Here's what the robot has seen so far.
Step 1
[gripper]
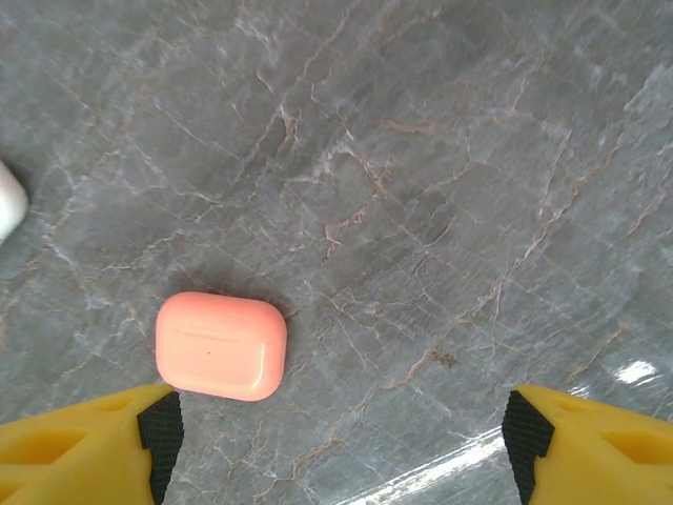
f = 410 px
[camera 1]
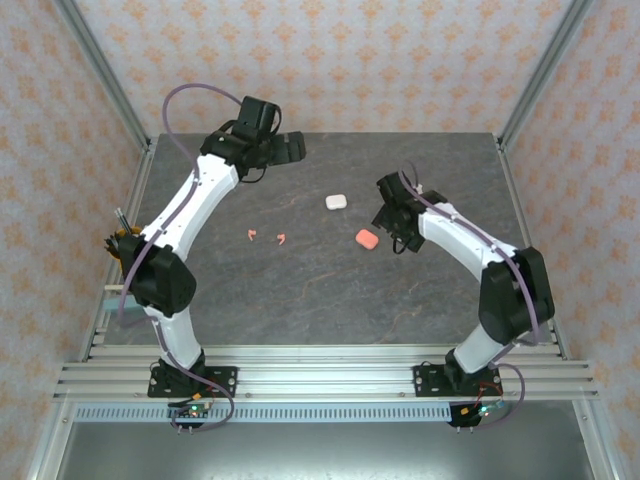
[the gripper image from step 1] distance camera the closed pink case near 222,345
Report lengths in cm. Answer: The camera is 17.4 cm from the closed pink case near 222,345.
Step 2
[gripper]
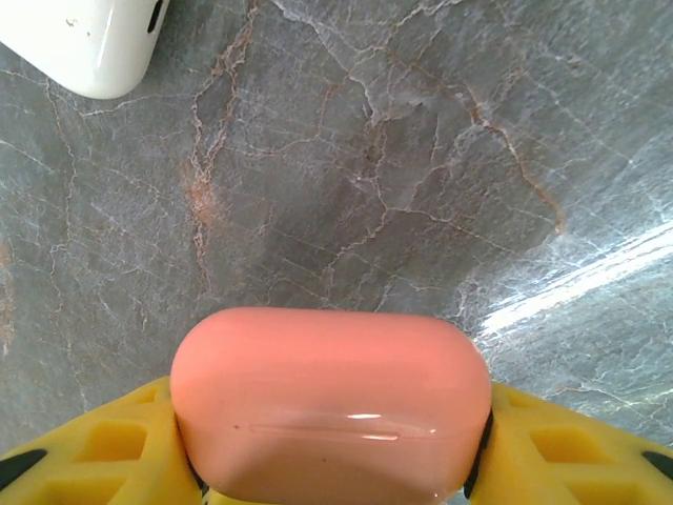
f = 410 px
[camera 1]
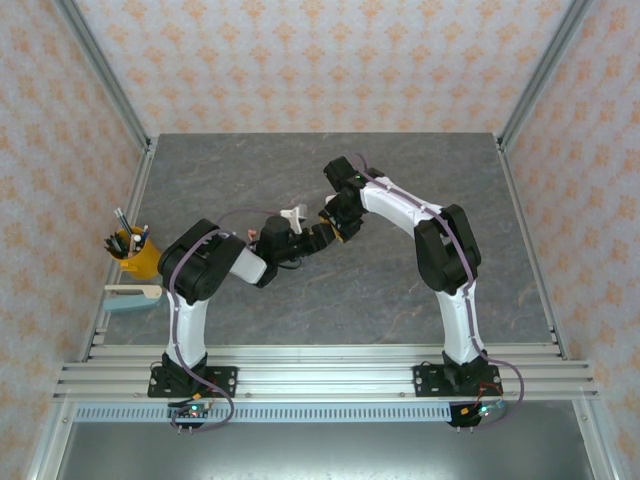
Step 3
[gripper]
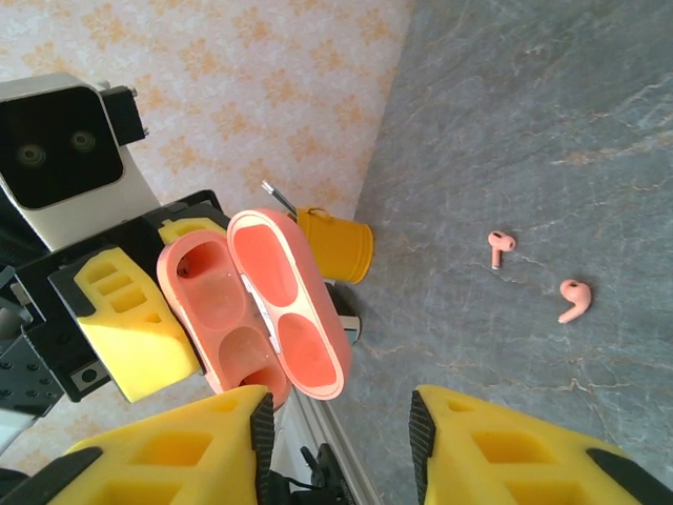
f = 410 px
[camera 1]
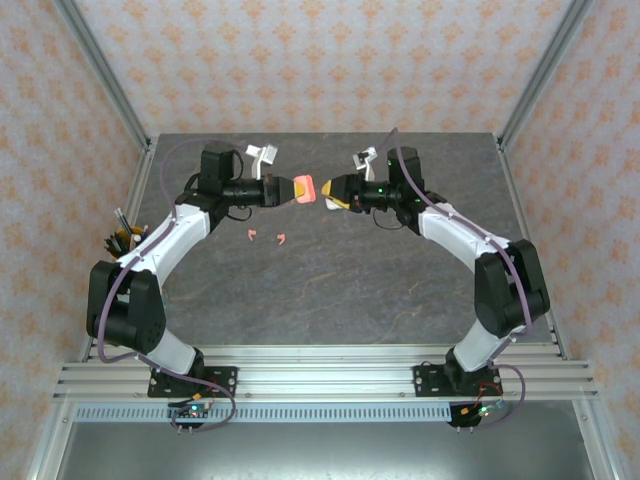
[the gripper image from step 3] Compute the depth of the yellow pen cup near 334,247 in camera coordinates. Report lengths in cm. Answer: About 56.7 cm.
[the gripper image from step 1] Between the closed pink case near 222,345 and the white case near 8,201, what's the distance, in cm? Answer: Just about 12.9 cm.
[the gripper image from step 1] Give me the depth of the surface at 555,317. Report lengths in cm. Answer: It's about 16.9 cm away.
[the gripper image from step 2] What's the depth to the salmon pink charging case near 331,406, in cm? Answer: It's 6.3 cm away.
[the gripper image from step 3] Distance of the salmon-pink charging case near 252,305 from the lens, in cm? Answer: Estimated at 12.9 cm.
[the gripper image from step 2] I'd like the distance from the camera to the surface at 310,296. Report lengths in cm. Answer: Roughly 13.5 cm from the viewpoint.
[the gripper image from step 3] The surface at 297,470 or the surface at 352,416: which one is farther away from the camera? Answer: The surface at 297,470 is further.
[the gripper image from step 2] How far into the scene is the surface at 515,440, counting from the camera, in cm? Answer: 6.6 cm.
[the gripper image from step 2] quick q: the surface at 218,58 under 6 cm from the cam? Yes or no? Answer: no
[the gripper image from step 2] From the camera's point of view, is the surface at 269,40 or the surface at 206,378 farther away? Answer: The surface at 269,40 sits farther back.
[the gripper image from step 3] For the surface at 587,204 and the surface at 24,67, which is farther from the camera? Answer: The more distant is the surface at 24,67.
